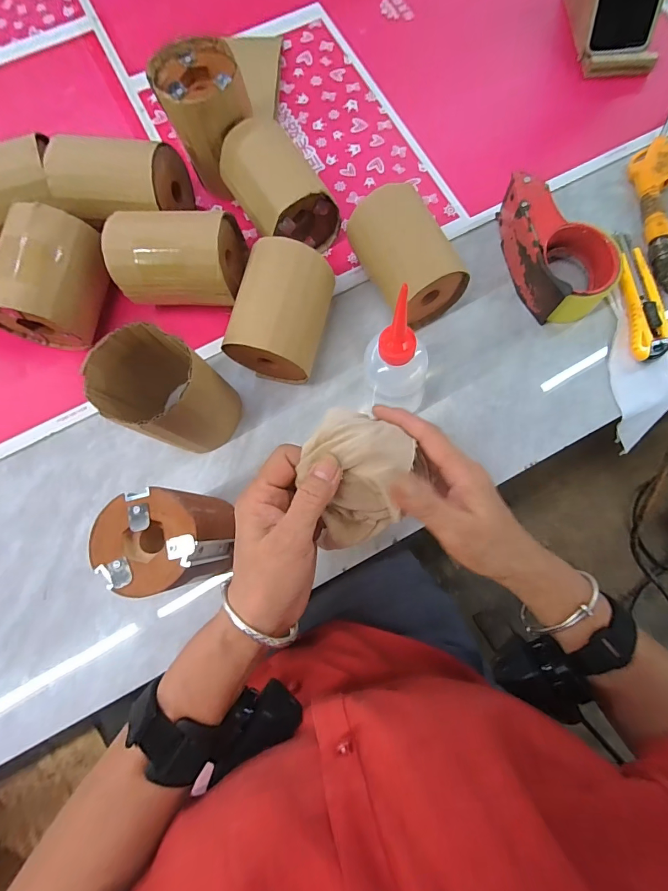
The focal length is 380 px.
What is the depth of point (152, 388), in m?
0.309
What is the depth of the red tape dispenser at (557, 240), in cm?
40.9
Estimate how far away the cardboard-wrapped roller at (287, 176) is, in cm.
40.5
